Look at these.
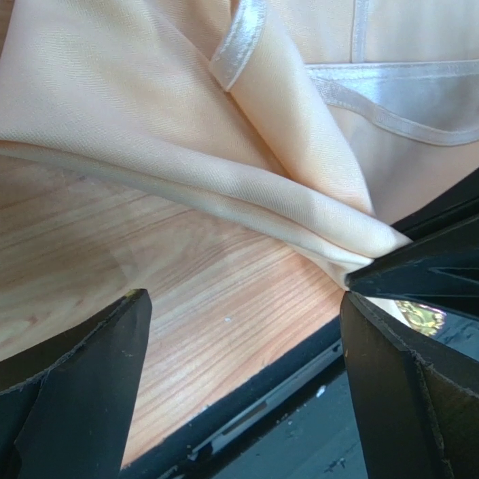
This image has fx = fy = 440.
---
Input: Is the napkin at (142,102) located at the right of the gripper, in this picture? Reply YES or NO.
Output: NO
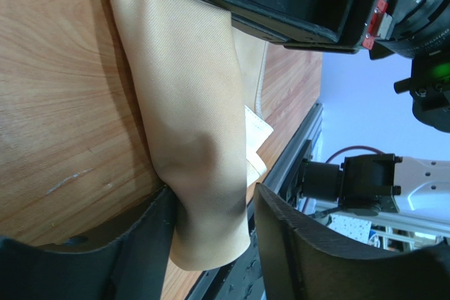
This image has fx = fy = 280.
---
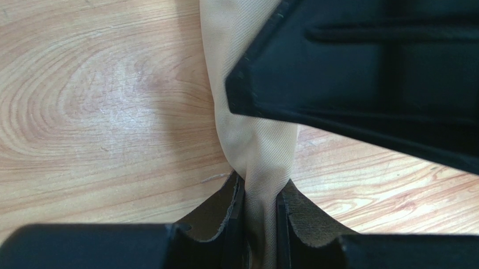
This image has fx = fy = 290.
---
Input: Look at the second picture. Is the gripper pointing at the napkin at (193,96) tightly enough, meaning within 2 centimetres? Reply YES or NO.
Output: NO
